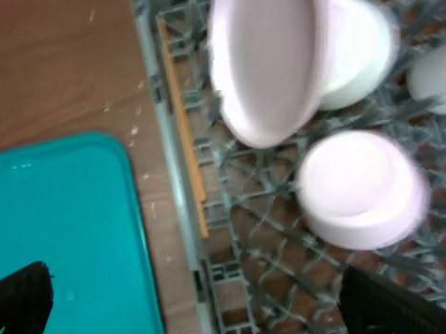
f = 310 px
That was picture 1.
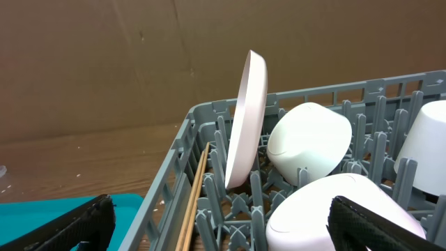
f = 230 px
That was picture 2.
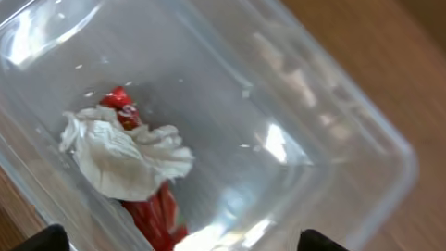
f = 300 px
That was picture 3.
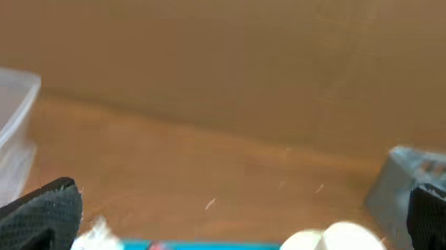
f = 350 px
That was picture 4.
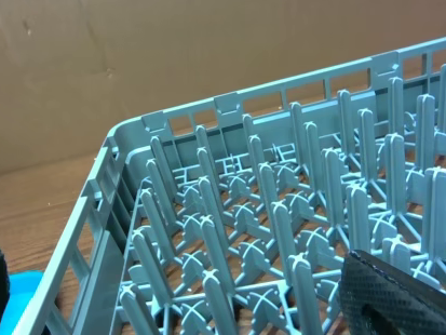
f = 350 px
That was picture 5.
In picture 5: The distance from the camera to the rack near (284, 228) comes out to 10.1 in.
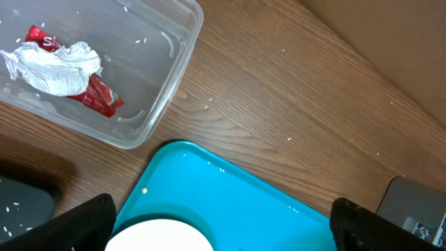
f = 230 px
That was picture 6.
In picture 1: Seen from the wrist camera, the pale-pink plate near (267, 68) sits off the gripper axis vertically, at 1.5 in up.
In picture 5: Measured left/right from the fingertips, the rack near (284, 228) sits 3.2 in to the right.
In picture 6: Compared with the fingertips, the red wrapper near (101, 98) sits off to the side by 6.4 in to the left.
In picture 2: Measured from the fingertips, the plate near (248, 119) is 5.2 in away.
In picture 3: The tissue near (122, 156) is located 5.2 in from the end effector's fingertips.
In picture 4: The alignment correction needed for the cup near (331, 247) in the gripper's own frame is 3.0 in to the right and 7.9 in down.
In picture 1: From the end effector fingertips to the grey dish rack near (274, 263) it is 11.4 in.
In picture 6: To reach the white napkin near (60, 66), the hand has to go left.
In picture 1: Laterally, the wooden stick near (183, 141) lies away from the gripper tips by 0.6 in to the left.
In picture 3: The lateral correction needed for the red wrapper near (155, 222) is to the left.
